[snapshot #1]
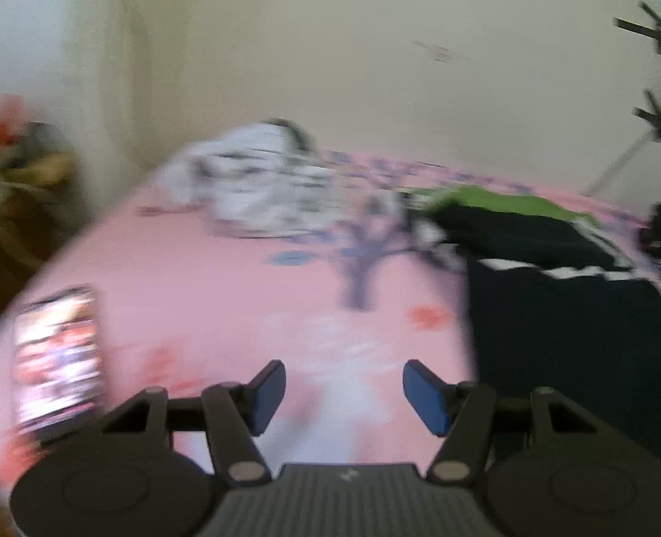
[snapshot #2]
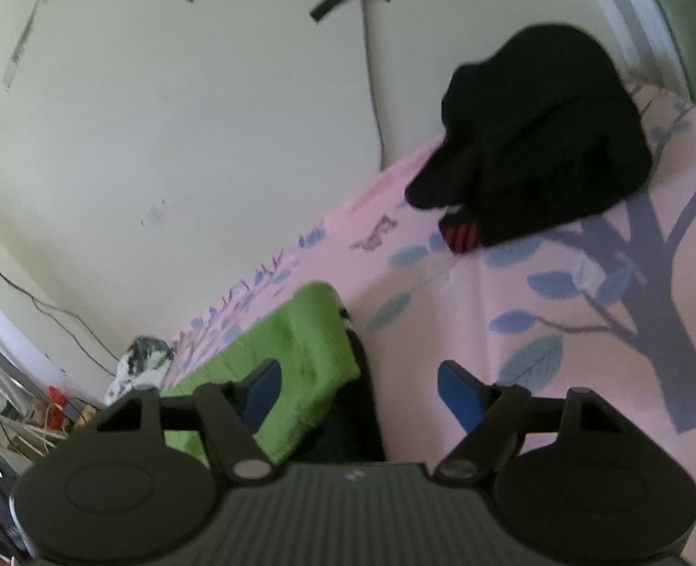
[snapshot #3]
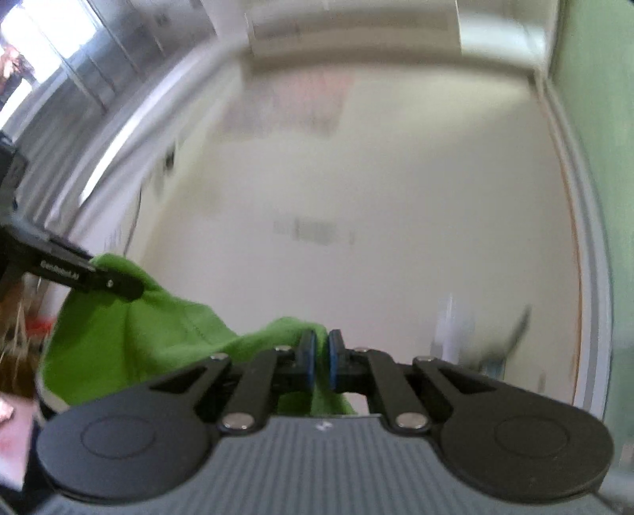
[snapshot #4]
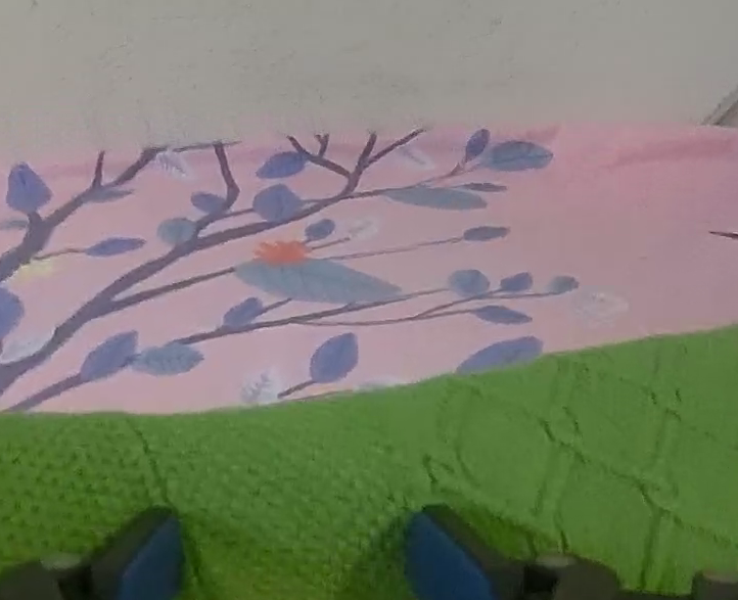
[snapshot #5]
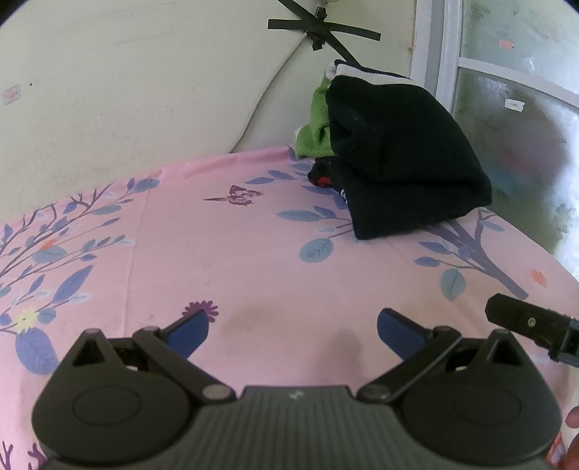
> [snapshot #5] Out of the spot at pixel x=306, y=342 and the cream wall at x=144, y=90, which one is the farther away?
cream wall at x=144, y=90
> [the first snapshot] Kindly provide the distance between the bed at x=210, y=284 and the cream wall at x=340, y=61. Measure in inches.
17.7
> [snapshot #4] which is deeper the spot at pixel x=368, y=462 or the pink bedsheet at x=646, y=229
pink bedsheet at x=646, y=229
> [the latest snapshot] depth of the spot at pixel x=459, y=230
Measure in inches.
11.6
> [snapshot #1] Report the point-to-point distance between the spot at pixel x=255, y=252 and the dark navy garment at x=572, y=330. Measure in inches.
12.5
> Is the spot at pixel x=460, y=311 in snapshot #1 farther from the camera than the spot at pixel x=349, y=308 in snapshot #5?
yes
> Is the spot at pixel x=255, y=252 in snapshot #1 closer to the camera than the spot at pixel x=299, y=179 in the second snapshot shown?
yes
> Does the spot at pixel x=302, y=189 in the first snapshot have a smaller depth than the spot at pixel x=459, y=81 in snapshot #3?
yes
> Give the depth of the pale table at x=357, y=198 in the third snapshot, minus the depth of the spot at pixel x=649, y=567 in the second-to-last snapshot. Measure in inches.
26.8
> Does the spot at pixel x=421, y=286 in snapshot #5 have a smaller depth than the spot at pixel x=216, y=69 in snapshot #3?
yes
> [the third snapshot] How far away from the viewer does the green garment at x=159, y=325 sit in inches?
7.9
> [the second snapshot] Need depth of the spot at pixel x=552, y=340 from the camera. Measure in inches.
6.3
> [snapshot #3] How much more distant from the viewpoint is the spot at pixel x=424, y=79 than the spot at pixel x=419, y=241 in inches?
10.2
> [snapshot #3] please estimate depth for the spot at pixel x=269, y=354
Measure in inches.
3.5
